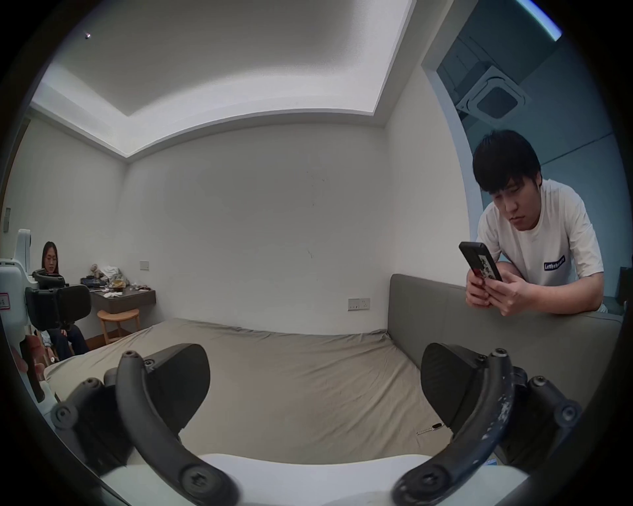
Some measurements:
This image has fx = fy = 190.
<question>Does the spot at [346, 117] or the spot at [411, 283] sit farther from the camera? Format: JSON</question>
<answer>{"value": "spot at [346, 117]"}</answer>
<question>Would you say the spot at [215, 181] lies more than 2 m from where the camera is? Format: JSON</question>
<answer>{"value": false}</answer>
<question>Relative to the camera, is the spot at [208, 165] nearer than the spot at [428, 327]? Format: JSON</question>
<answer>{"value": false}</answer>
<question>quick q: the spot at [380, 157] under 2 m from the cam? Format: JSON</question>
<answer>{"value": true}</answer>
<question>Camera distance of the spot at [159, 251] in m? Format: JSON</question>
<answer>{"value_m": 1.47}</answer>
